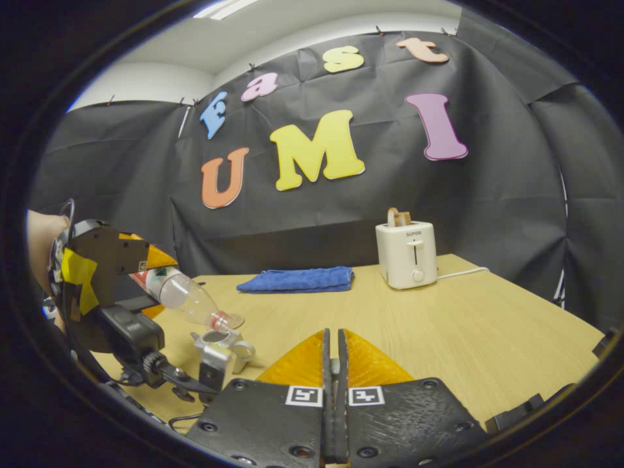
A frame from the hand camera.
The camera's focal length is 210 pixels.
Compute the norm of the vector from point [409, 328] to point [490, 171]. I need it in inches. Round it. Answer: 24 inches
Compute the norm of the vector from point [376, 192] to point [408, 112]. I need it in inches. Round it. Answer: 14 inches
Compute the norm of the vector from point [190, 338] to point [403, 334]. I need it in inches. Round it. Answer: 16 inches
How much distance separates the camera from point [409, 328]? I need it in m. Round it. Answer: 0.28 metres
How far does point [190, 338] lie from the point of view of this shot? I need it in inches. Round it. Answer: 13 inches
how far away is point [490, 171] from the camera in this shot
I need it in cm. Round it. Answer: 46 centimetres
